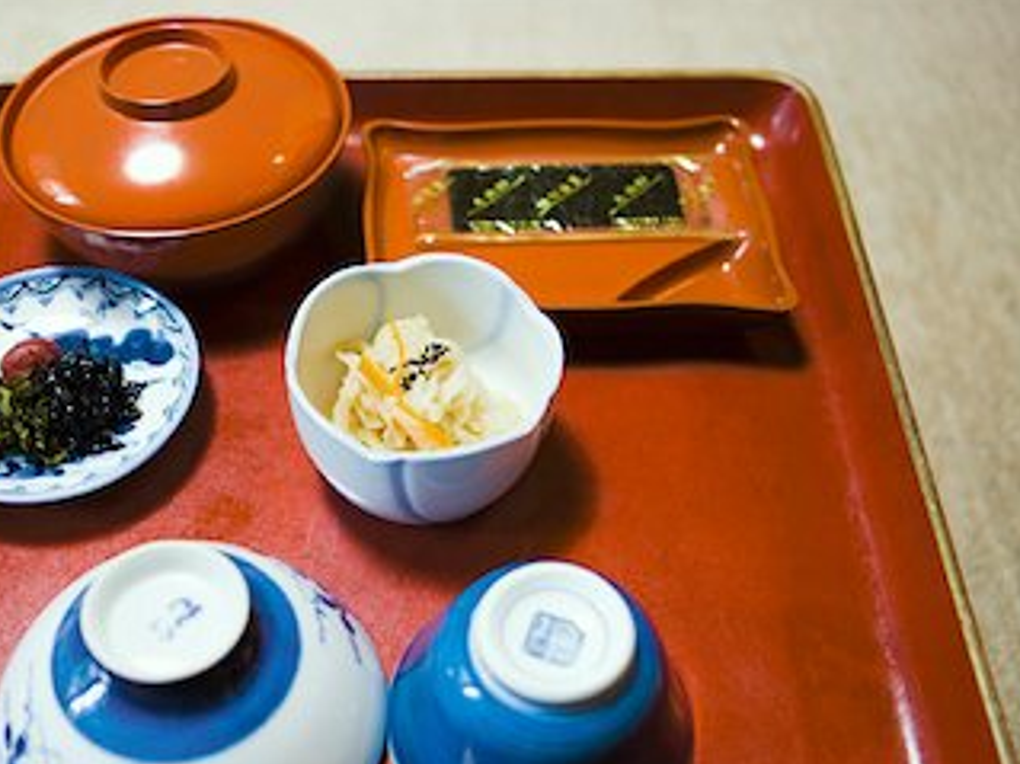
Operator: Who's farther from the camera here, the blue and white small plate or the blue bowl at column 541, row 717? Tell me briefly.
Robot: That would be the blue and white small plate.
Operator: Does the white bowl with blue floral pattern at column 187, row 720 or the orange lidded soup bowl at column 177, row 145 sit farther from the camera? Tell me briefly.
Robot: The farther one is the orange lidded soup bowl.
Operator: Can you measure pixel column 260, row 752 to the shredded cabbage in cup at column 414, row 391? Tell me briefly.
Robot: 150 millimetres or so.
